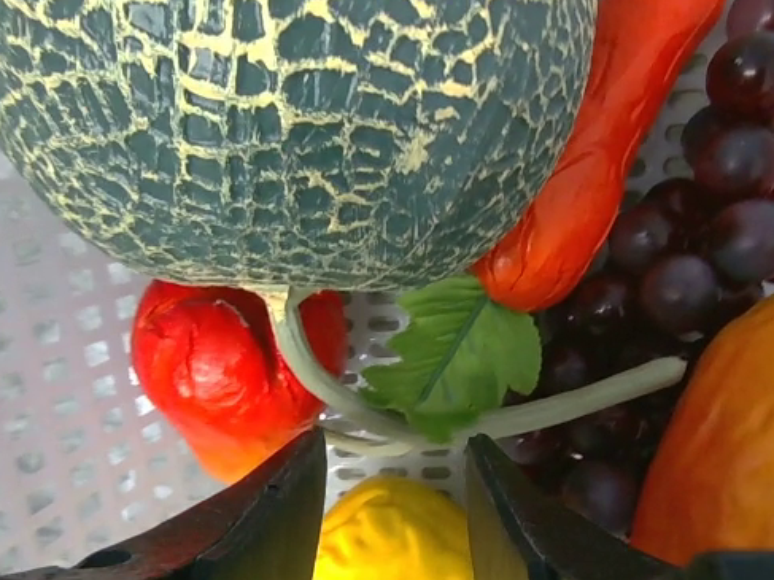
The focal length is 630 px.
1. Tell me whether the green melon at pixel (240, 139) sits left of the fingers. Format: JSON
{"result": true}
